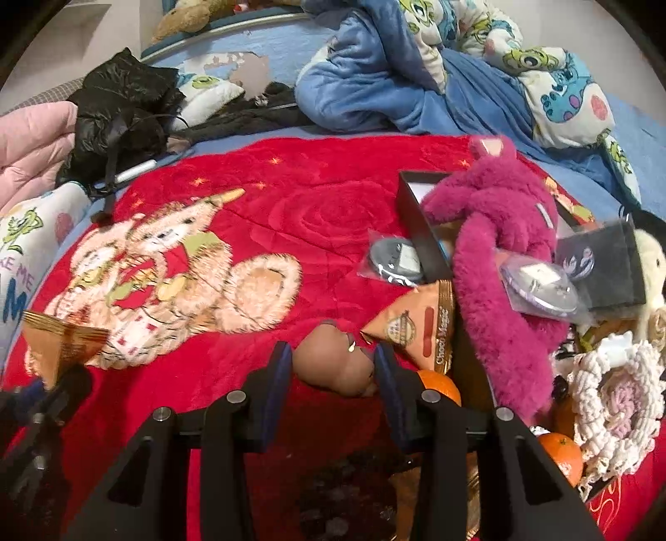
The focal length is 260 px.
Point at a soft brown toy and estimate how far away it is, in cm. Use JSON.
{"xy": [327, 359], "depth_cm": 11.2}
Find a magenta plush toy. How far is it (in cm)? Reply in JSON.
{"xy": [505, 205], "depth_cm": 13.9}
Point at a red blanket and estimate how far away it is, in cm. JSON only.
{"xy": [207, 271], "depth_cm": 20.9}
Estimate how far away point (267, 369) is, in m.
0.092
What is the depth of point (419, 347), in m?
0.137
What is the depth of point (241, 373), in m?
0.142
